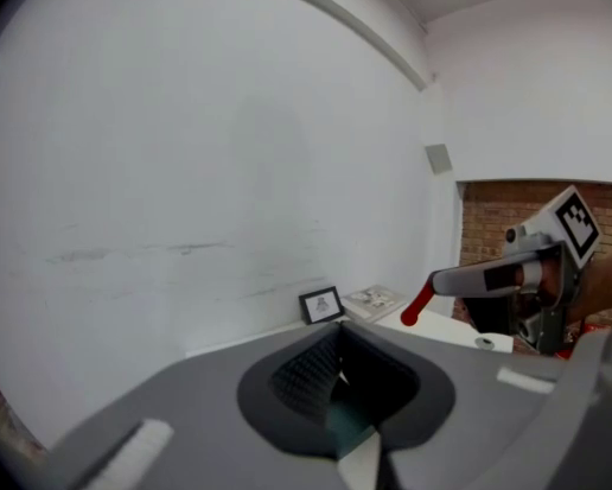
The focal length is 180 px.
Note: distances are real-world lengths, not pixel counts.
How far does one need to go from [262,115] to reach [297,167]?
185mm

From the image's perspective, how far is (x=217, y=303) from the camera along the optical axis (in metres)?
0.455

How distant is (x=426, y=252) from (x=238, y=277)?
118.9cm

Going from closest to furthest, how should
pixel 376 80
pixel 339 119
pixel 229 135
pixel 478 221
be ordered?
pixel 229 135
pixel 339 119
pixel 376 80
pixel 478 221

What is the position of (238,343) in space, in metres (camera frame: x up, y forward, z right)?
(-0.283, 0.479, -0.199)

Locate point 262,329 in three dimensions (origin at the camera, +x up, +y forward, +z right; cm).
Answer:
(-25.9, 52.9, -13.8)

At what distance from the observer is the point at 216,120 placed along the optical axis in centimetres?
39.0

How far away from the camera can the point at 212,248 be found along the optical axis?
0.438m

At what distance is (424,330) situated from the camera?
0.485 metres

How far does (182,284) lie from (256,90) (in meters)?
0.562

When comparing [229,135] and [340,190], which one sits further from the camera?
[340,190]

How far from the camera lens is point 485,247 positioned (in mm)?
927

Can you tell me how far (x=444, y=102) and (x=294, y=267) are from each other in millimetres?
1514

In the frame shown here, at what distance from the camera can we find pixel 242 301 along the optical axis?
491mm

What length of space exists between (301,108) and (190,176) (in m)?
0.399

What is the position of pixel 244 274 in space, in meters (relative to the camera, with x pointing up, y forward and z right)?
(-0.082, 0.487, -0.169)

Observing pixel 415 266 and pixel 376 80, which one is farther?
pixel 415 266

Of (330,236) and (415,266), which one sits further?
(415,266)

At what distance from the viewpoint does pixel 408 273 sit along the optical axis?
3.170ft

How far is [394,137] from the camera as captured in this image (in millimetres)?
763

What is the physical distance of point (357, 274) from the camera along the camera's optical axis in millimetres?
721

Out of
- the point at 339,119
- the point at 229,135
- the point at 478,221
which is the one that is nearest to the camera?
the point at 229,135

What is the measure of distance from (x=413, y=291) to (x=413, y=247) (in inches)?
12.27
